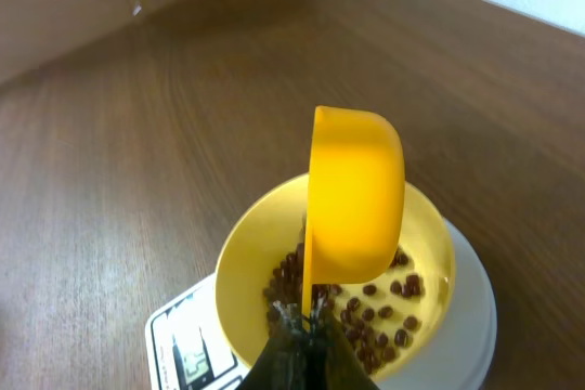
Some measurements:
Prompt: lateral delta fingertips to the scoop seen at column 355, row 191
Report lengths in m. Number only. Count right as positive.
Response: 0.012

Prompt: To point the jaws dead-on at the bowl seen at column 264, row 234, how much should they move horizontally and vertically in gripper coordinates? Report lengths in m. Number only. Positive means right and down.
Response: -0.030, 0.039

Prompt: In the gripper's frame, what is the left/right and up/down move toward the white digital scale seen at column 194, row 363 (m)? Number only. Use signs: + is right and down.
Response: -0.078, 0.123

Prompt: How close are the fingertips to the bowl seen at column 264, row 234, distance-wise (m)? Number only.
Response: 0.121

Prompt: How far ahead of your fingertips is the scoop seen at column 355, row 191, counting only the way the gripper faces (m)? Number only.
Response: 0.021

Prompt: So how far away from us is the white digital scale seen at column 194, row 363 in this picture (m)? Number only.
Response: 0.226

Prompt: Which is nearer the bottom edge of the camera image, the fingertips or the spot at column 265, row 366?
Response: the spot at column 265, row 366

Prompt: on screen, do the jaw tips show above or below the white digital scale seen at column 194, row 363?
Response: above

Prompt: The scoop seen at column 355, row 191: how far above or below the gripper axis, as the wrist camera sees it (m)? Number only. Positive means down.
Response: -0.030

